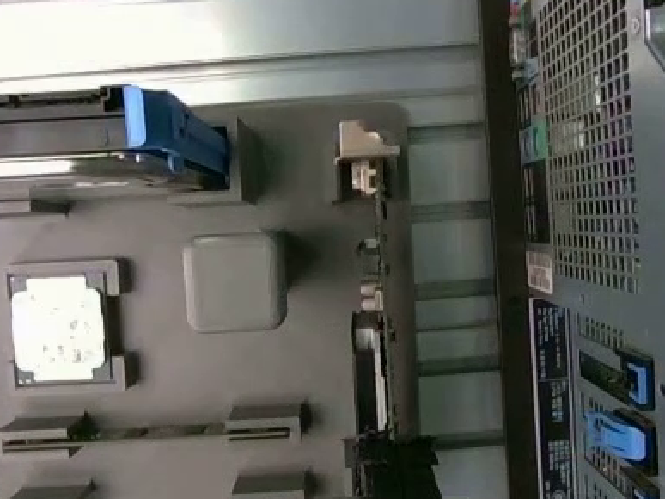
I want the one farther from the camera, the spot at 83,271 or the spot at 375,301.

It's the spot at 83,271.

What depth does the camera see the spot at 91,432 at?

0.335m from the camera.

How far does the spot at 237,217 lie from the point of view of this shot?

I'd say 0.341m.

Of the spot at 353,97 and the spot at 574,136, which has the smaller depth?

Pretty sure it's the spot at 574,136.

